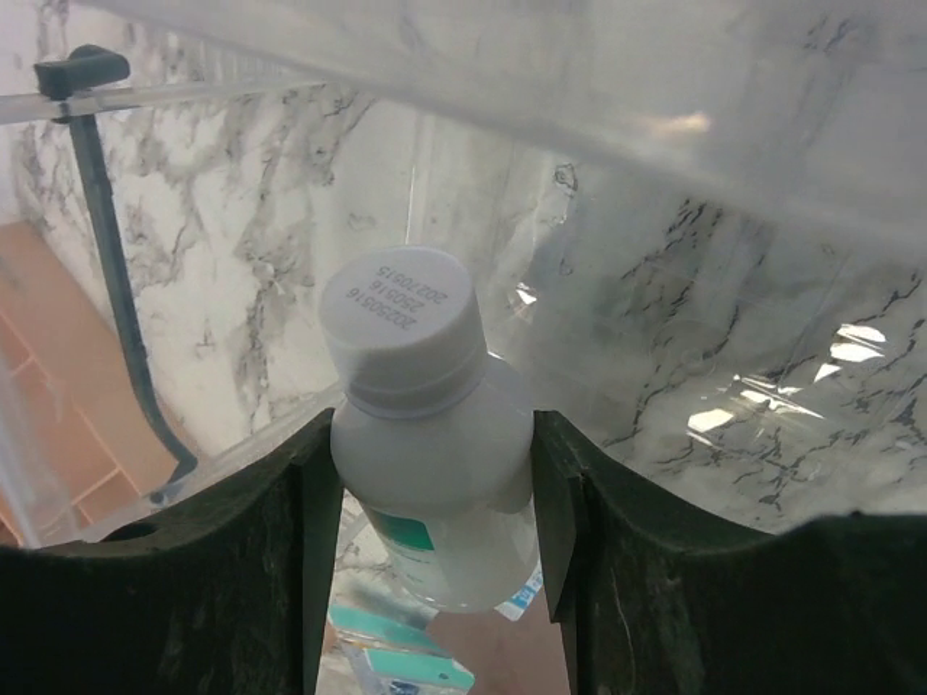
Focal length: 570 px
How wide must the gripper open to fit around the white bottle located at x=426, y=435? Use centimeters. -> 4.4
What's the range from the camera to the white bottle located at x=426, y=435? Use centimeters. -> 11.6
